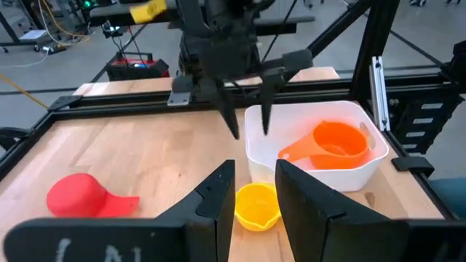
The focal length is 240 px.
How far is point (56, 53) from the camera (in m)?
3.368
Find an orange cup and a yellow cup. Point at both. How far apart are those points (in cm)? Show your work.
Orange cup: pixel (333, 145), depth ≈ 39.4 cm
Yellow cup: pixel (258, 214), depth ≈ 32.7 cm
Gap in the image plane ≈ 16.3 cm
Depth gap = 39.4 - 32.7 = 6.7 cm
Distance = sqrt(gap in the image plane^2 + depth gap^2) = sqrt(16.3^2 + 6.7^2) = 17.6 cm
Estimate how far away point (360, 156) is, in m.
0.335
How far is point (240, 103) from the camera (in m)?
0.546
